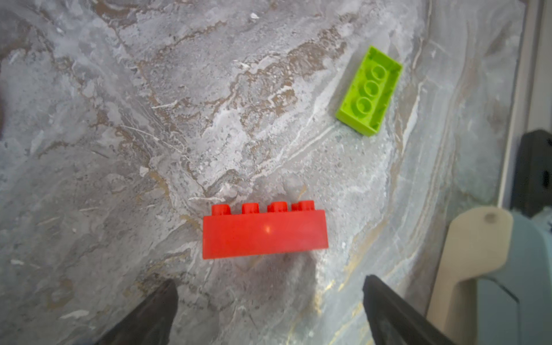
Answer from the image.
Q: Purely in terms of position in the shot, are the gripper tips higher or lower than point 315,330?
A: Higher
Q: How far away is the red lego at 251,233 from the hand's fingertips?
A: 2.7 centimeters
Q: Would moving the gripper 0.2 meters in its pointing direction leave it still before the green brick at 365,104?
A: No
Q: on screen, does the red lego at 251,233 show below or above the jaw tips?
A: Above
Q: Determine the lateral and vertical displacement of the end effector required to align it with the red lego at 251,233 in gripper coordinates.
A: Left by 0.8 centimeters, then up by 2.1 centimeters
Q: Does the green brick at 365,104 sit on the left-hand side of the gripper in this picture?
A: No
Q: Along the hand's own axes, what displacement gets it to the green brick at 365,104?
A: Right by 7.5 centimeters, then up by 6.8 centimeters, then forward by 9.4 centimeters
